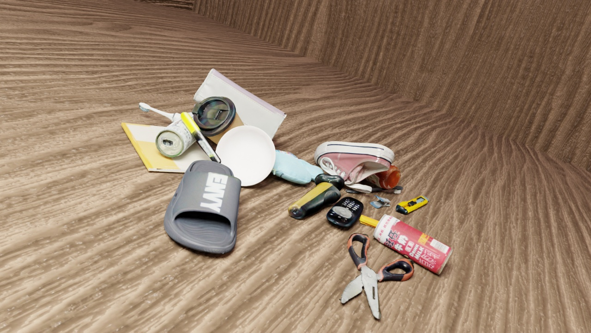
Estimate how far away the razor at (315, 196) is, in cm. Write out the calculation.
Edges: (338, 175), (299, 219)
Real span parallel to the image plane ≈ 11.4 cm
Span in the image = √((338 - 299)² + (219 - 175)²) = 59 px
Focal length ≈ 420 px
Distance = focal length · real span / span in the image = 420 · 11.4 / 59 = 81.2 cm
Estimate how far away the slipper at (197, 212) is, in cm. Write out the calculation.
Edges: (202, 160), (202, 252)
Real span parallel to the image plane ≈ 14.8 cm
Span in the image = 252 - 160 = 92 px
Distance = focal length · real span / span in the image = 420 · 14.8 / 92 = 67.6 cm
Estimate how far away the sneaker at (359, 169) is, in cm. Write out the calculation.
Edges: (314, 161), (392, 165)
Real span parallel to the image plane ≈ 17.6 cm
Span in the image = √((392 - 314)² + (165 - 161)²) = 78 px
Distance = focal length · real span / span in the image = 420 · 17.6 / 78 = 94.8 cm
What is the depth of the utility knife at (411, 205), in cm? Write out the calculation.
Edges: (396, 211), (425, 196)
Real span parallel to the image plane ≈ 7.8 cm
Span in the image = √((425 - 396)² + (211 - 196)²) = 33 px
Distance = focal length · real span / span in the image = 420 · 7.8 / 33 = 99.3 cm
